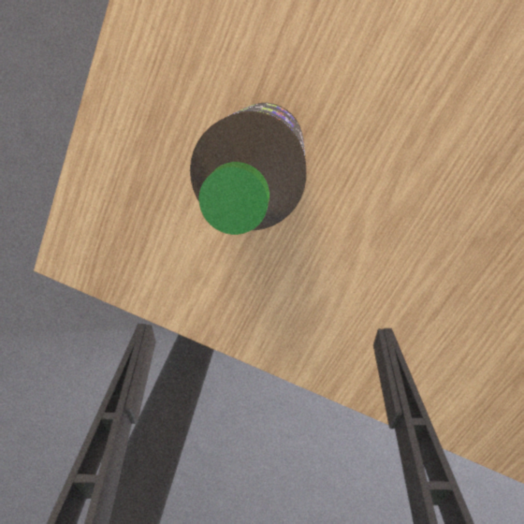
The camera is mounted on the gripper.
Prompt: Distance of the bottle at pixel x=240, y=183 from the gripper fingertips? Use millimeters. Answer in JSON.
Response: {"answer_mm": 79}

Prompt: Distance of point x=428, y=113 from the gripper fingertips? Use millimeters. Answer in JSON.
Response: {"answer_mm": 297}

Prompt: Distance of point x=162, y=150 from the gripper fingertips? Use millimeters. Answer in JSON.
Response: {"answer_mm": 292}

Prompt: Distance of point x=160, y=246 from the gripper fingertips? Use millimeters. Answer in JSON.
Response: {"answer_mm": 304}

